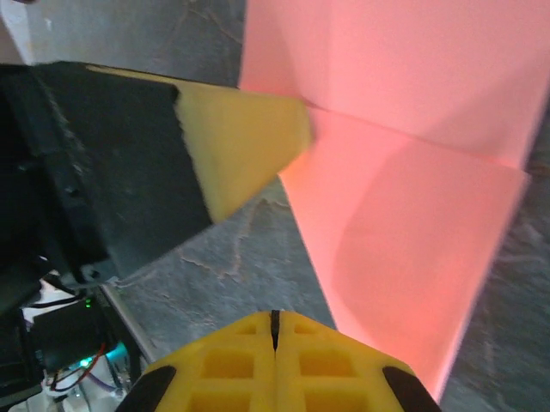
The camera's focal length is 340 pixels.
Q: Guess how far pixel (110, 305) is from the lens.
A: 0.364 m
Q: Please tell me the depth of pixel (422, 65) as seen from the camera.
A: 0.077 m
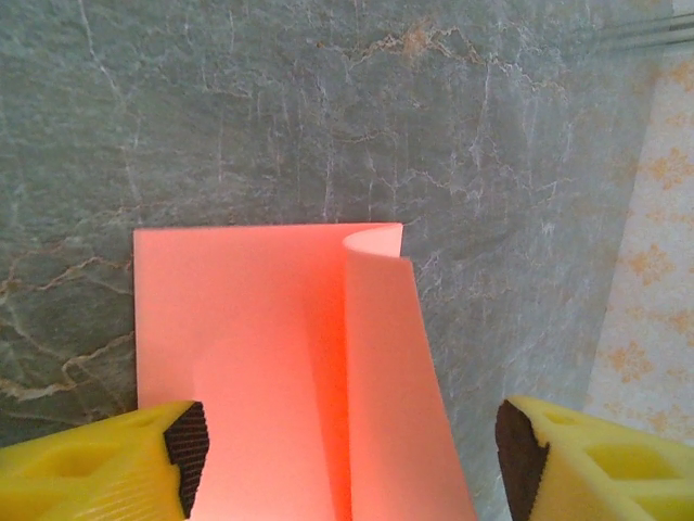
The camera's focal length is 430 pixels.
Q: Guess how far pixel (98, 332) is from the lens.
A: 0.085 m
Q: Please tell me the depth of pixel (190, 477) as seen from the camera.
A: 0.088 m
